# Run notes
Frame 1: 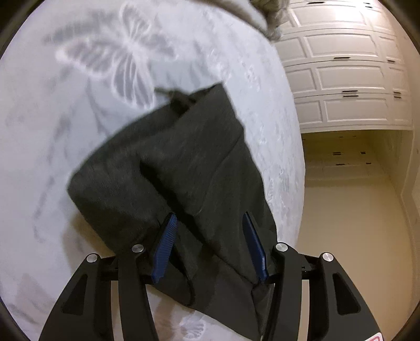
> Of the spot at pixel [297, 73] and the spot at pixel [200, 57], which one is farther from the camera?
spot at pixel [297, 73]
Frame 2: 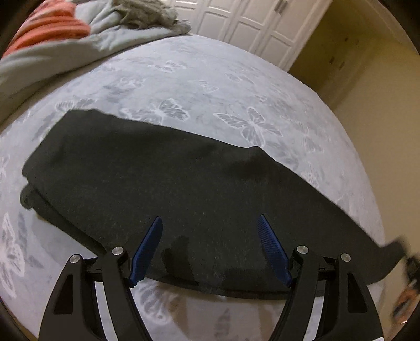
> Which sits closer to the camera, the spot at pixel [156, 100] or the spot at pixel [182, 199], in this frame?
spot at pixel [182, 199]
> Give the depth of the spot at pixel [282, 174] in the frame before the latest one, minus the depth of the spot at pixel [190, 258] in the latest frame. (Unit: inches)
14.9
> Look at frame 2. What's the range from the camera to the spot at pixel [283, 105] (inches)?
19.3
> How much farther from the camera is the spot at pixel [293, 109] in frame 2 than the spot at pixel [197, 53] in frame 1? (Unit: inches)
12.9
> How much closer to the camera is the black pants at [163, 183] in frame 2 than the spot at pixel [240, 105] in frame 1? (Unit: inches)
4.2
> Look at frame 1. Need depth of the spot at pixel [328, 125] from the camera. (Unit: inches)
62.0
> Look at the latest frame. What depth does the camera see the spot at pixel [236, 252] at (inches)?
6.4
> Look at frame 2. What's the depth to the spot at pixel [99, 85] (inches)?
10.4
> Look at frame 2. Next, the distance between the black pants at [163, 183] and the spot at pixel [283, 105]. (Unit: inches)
20.0
